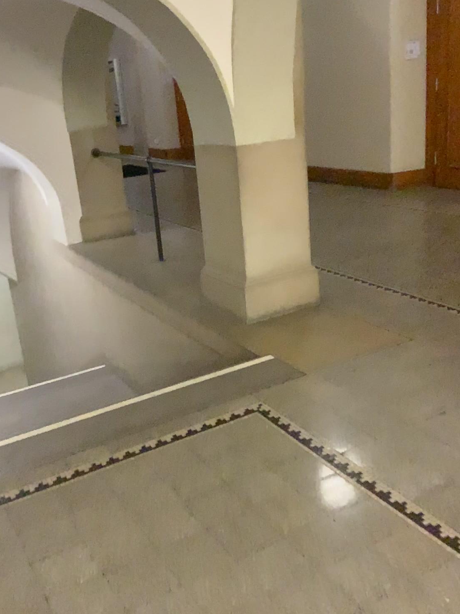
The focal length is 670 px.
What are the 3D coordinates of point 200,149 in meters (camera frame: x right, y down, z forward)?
(-0.20, -1.04, 4.38)

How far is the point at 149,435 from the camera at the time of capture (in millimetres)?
3095

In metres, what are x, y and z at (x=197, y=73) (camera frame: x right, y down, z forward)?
(-0.20, -1.40, 3.99)

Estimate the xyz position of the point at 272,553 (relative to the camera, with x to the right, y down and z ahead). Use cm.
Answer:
(14, 84, 228)

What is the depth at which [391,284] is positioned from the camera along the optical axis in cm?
485

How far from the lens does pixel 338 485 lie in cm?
262

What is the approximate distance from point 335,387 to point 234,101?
181 centimetres

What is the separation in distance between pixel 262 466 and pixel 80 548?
0.81m

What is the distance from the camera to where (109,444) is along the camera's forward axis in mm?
3024

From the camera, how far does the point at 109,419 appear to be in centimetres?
331

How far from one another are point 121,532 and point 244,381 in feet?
4.22

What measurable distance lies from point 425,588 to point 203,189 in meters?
3.05

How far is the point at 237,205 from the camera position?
421cm

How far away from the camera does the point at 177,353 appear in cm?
484

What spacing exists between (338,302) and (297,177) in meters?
0.90

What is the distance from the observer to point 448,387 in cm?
331

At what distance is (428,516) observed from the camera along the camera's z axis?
2.40 meters

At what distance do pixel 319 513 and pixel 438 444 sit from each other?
685 millimetres

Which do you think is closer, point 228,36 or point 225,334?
point 228,36
